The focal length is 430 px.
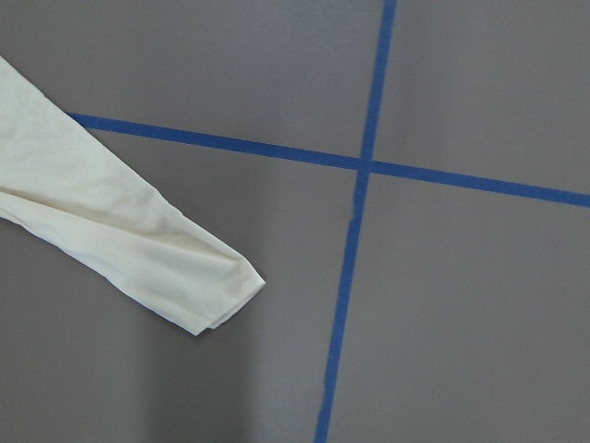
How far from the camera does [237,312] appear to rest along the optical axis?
0.349m

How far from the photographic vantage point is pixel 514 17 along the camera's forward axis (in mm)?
340

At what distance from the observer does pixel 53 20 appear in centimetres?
34.3

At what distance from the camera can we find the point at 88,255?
0.338 metres

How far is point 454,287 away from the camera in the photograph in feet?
1.136

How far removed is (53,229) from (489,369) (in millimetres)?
369

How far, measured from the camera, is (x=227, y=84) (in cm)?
34.3

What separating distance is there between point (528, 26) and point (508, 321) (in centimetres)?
23.8

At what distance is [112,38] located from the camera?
0.343 meters

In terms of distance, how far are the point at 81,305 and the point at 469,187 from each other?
1.083 feet

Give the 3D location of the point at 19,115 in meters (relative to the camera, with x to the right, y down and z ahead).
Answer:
(-0.224, -0.085, 0.344)

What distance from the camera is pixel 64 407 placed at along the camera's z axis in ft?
1.148

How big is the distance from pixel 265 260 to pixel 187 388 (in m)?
0.123

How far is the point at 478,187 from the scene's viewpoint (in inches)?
13.54

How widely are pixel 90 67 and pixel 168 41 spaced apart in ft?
0.218

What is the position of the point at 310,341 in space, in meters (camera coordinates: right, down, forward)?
(0.011, 0.099, 0.348)

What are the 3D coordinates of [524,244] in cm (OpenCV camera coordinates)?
(18.5, 1.9, 34.5)

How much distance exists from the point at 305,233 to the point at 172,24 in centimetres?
19.9
